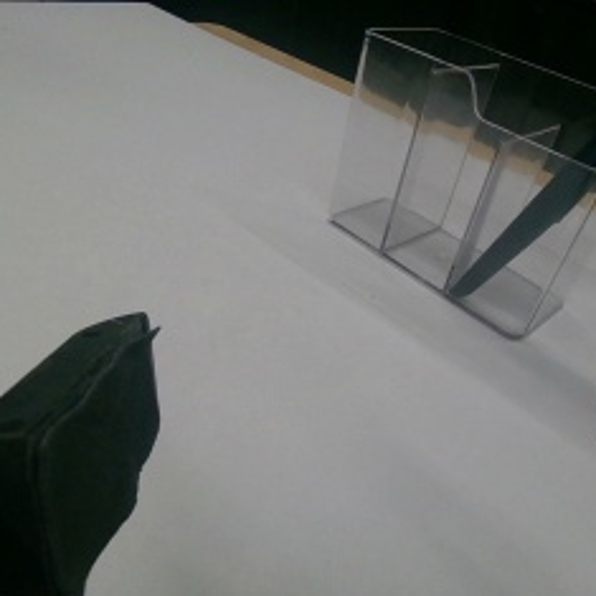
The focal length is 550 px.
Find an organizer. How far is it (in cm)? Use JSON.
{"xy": [467, 120], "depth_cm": 23.2}
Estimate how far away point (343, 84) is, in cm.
55.7
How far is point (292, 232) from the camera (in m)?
0.30
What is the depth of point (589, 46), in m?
1.42
